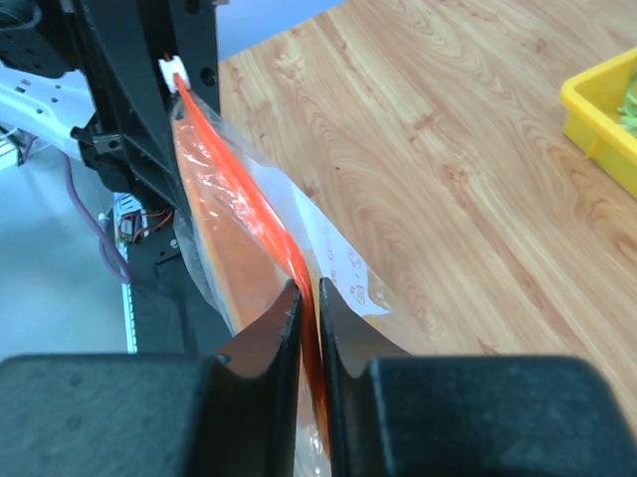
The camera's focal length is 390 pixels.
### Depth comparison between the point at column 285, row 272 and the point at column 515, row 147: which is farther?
The point at column 515, row 147.

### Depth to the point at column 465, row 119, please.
Roughly 0.462 m.

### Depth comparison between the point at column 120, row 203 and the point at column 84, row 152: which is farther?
The point at column 120, row 203.

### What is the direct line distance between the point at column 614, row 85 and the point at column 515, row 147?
Roughly 0.104 m.

